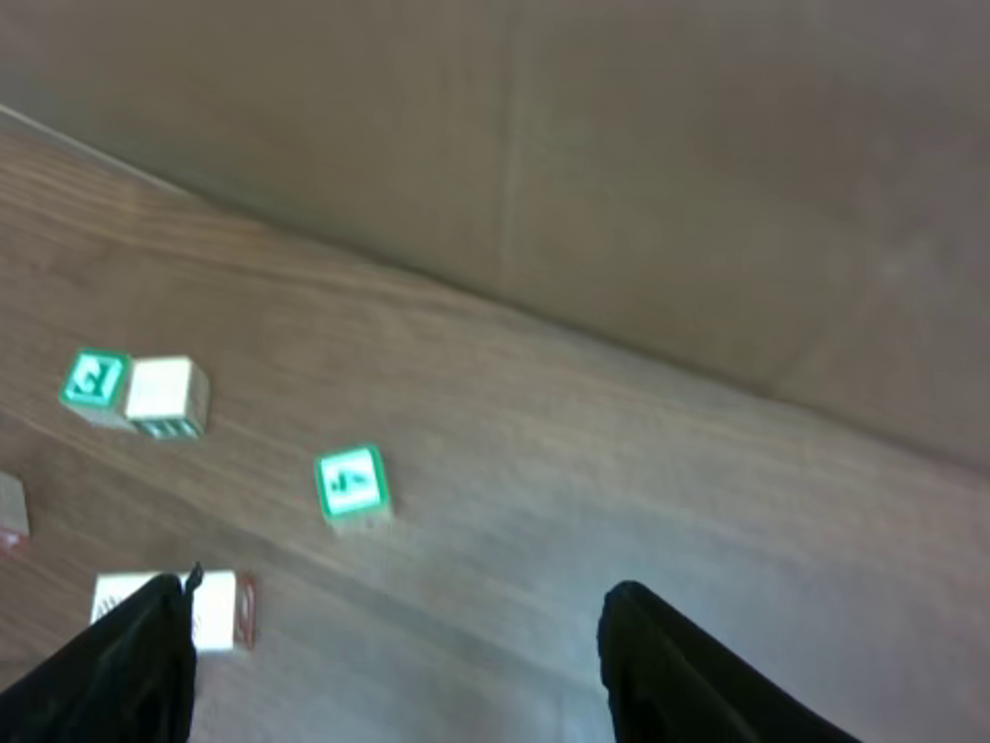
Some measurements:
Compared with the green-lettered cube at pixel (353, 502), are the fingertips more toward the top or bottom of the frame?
The fingertips are nearer the bottom of the frame than the green-lettered cube at pixel (353, 502).
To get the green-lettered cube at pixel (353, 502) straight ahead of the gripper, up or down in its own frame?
Go down.
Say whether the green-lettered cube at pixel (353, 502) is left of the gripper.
Yes
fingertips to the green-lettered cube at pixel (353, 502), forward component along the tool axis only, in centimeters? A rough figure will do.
Around 17 cm forward.
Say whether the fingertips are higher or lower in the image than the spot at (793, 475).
In the image, the fingertips appear lower than the spot at (793, 475).
